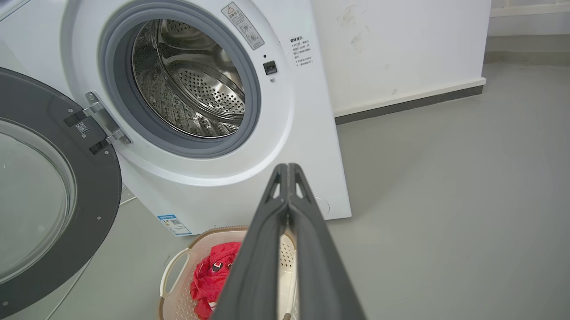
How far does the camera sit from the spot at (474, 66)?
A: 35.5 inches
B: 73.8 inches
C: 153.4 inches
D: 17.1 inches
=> A
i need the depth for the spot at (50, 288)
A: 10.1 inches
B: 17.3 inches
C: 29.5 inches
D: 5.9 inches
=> B
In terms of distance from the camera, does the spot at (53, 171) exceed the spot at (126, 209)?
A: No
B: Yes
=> A
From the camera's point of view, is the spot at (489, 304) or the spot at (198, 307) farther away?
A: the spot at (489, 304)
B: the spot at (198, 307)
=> B
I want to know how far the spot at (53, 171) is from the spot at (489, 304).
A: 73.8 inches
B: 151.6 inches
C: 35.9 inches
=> C
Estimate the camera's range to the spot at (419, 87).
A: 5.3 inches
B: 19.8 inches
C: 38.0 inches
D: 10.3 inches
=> C
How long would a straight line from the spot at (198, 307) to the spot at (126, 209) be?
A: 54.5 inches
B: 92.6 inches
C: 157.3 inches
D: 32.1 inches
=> D
